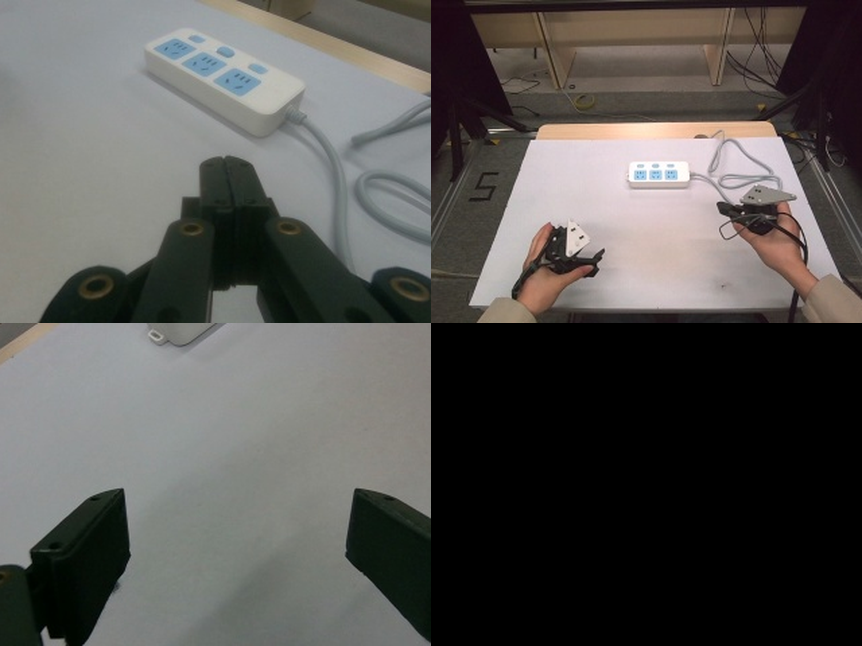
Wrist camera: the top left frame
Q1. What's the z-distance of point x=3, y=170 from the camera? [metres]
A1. 0.227 metres

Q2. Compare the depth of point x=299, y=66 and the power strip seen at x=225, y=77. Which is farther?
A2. point x=299, y=66

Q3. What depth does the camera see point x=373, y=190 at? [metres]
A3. 0.243 metres

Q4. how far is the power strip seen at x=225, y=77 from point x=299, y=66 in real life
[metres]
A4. 0.124 metres

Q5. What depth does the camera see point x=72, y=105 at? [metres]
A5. 0.283 metres

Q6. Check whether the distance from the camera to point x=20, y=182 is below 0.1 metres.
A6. no

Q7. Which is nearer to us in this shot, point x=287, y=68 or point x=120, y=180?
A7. point x=120, y=180

